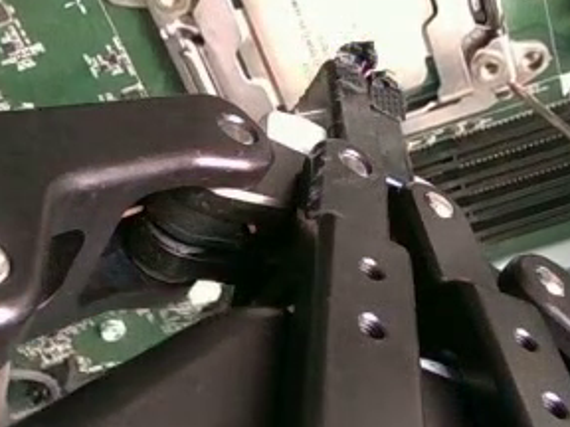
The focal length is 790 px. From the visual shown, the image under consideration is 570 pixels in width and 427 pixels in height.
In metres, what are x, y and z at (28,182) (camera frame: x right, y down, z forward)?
(-0.027, -0.003, 0.083)

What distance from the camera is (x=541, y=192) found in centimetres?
22.9

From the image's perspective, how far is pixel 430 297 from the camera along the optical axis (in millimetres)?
108

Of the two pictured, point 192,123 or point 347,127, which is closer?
point 192,123

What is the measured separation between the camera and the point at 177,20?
19.4 cm

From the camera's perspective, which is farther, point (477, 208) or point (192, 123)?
point (477, 208)

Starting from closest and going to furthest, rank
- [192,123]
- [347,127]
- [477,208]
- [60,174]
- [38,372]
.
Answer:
[60,174]
[192,123]
[347,127]
[477,208]
[38,372]

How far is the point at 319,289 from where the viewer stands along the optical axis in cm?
8.7

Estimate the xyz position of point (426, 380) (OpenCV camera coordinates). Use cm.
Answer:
(1.6, 1.9, 9.2)

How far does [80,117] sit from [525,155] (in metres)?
0.155

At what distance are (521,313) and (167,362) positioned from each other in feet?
0.158

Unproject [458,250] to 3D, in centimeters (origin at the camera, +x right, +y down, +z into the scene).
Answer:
(2.6, 0.5, 11.7)

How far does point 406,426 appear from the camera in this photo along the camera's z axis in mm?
74

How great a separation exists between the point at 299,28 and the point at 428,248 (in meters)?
0.095

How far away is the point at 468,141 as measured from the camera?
218mm

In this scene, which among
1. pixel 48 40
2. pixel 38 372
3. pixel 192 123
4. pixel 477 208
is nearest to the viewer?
pixel 192 123

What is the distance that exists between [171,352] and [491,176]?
0.164m

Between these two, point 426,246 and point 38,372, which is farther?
point 38,372

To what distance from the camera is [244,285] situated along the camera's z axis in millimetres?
116

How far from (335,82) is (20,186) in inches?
3.27

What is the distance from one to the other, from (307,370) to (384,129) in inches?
3.17

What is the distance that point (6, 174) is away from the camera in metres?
0.082

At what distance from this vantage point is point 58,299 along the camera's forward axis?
0.097 metres
